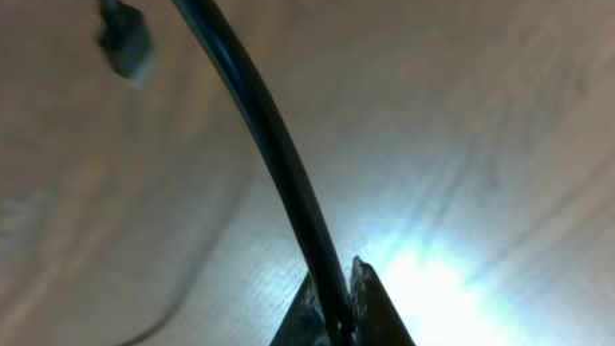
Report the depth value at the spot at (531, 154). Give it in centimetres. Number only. 29.5
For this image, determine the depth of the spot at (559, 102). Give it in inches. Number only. 11.3
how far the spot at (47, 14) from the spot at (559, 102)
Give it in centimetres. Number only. 32.0
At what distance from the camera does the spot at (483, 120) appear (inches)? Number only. 11.2
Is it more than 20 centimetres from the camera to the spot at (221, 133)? Yep.
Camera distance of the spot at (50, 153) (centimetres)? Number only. 26.1
